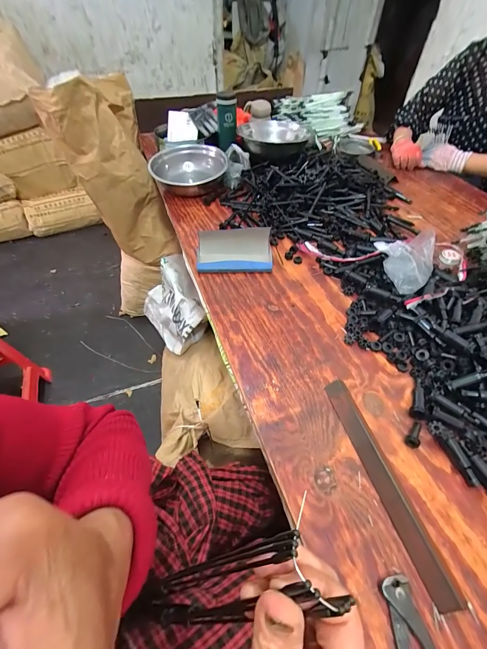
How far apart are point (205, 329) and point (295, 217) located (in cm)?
53.1

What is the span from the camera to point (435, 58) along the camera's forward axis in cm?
160.8

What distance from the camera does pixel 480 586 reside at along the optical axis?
32.0 centimetres

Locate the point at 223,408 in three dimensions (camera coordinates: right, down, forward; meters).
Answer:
(-0.055, 0.224, 0.796)

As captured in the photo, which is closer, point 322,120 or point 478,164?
point 478,164

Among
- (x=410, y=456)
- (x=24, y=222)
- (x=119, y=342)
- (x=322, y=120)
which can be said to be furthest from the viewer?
(x=24, y=222)

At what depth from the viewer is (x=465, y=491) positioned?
0.38 metres

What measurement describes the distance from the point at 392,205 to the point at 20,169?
236.1 cm

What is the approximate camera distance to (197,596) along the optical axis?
0.42m

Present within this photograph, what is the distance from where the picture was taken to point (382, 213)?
2.534ft

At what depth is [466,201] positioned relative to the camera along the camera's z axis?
85.1 centimetres

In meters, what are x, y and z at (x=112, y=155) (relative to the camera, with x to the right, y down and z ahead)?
(-0.445, -0.574, 1.013)

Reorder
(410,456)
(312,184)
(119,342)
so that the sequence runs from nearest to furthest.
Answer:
1. (410,456)
2. (312,184)
3. (119,342)

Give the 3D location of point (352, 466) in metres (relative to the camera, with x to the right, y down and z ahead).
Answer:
(0.144, 0.188, 0.395)

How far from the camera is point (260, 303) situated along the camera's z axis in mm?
591

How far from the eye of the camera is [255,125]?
969 mm

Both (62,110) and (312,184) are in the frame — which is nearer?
(312,184)

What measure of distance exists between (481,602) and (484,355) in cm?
29.5

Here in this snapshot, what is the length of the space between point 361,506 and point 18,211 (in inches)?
104.99

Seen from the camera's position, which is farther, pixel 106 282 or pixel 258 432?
pixel 106 282

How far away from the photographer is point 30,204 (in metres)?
2.12

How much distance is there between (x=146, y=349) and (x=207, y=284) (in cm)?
97.4

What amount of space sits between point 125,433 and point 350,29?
289.2 cm
